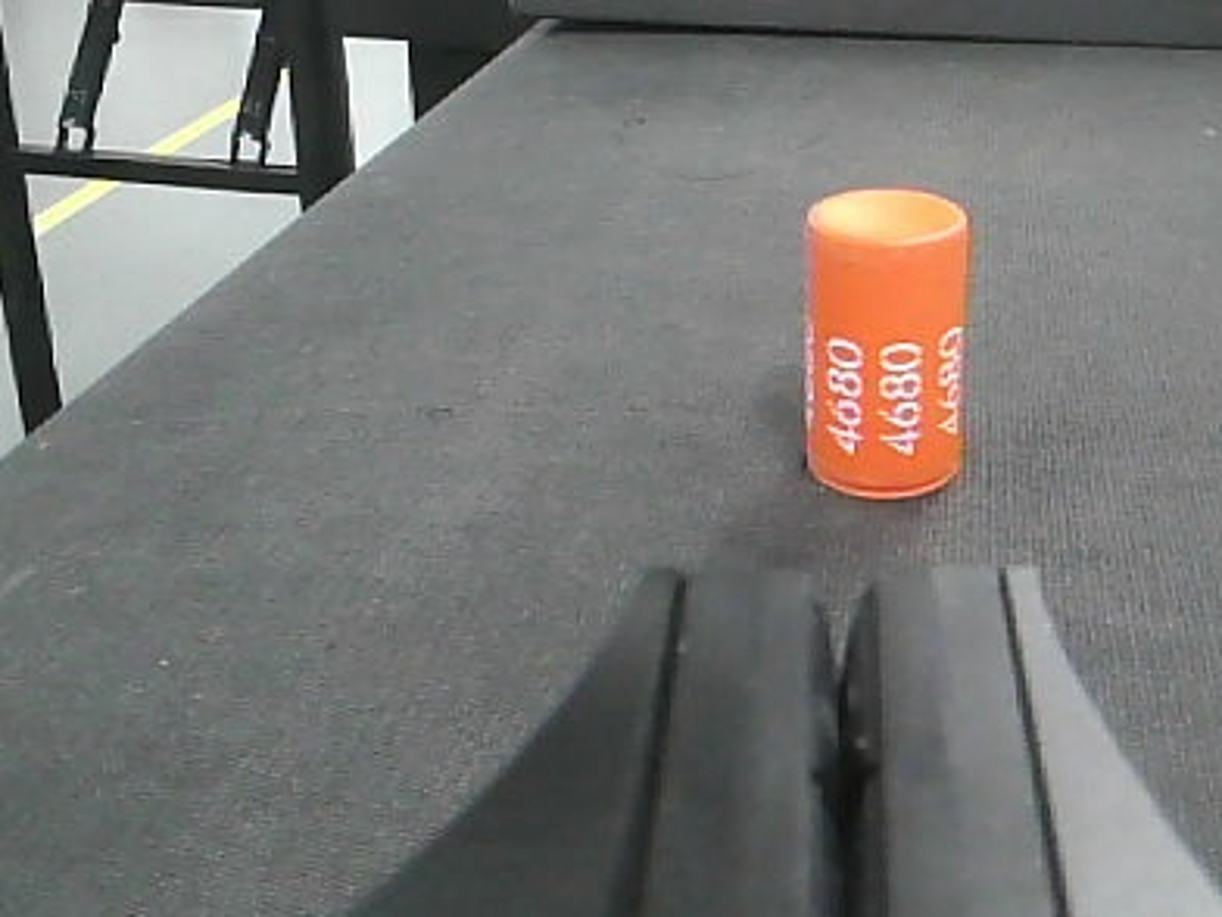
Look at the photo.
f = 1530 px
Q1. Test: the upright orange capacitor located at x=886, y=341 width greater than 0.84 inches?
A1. Yes

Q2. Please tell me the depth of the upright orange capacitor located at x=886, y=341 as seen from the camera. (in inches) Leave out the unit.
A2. 16.5

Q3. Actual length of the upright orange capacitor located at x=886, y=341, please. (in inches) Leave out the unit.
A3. 3.5

